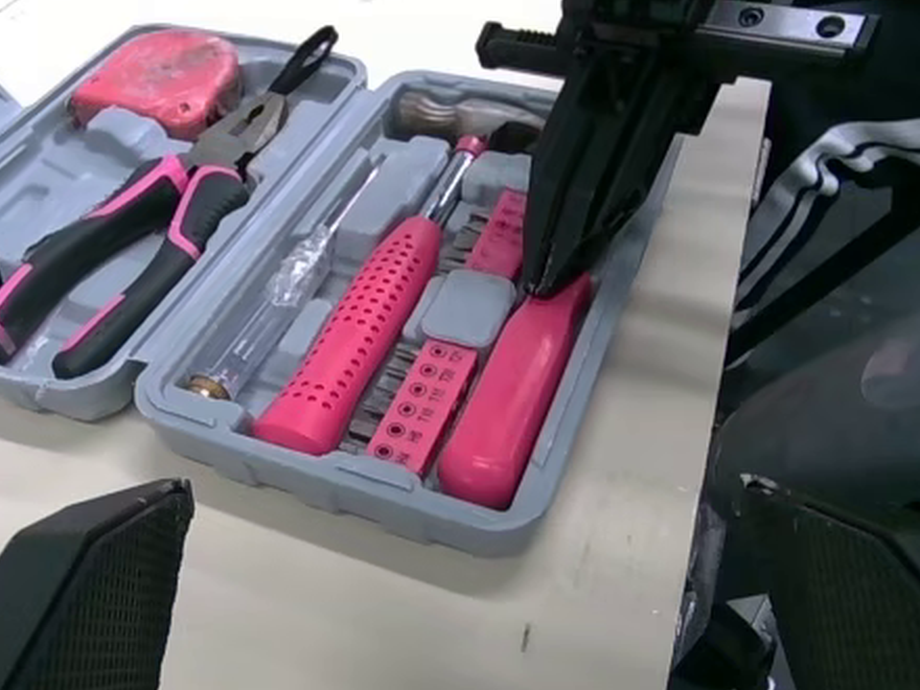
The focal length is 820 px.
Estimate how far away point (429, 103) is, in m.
0.325
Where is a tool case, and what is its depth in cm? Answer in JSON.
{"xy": [32, 172], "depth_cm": 32.3}
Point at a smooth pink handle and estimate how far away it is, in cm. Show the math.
Location: (486, 454)
Endpoints: (484, 372), (550, 398)
Size in pixels = √((550 - 484)² + (398 - 372)²) = 71 px
True size ≈ 2.0 cm
Depth = focal length · true size / size in pixels = 820 · 2.0 / 71 = 23.1 cm
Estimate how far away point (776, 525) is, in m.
0.095
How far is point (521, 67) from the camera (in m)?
0.270
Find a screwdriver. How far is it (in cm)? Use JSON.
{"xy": [231, 352], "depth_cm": 24.7}
